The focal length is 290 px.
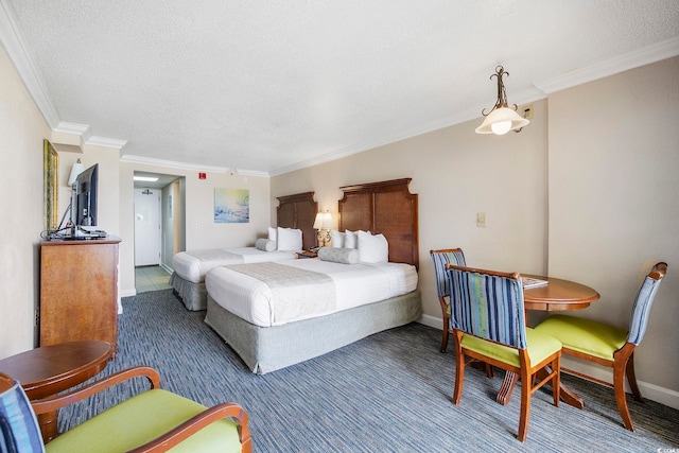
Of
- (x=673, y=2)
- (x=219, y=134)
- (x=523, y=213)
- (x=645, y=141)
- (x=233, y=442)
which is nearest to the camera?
(x=233, y=442)

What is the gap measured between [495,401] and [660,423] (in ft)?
3.08

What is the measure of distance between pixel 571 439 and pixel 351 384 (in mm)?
1384

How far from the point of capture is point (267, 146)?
4.52m

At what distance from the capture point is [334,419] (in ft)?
6.13

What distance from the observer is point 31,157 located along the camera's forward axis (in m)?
2.42

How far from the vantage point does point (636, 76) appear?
2127 millimetres

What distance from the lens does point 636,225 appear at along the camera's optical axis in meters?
2.12

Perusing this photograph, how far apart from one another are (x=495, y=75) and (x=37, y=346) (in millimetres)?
4489

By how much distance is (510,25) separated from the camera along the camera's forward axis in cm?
179

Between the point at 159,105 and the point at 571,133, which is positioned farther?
the point at 159,105

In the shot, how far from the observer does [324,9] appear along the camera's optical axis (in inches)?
64.1

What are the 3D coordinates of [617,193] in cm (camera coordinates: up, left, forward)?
(25, -211, 219)

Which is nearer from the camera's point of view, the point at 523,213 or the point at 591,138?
the point at 591,138

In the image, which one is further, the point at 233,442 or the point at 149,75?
the point at 149,75

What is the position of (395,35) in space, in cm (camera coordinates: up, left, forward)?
(124, -36, 187)

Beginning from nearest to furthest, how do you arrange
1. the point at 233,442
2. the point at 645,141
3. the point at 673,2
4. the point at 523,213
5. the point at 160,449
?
the point at 160,449, the point at 233,442, the point at 673,2, the point at 645,141, the point at 523,213

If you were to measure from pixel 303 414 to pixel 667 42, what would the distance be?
3.50 meters

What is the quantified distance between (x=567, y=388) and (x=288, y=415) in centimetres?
198

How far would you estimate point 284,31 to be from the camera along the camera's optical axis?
182 centimetres

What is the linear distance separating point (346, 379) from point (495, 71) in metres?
2.77

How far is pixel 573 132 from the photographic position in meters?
2.40

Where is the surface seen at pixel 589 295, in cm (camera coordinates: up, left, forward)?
(-46, -167, 193)
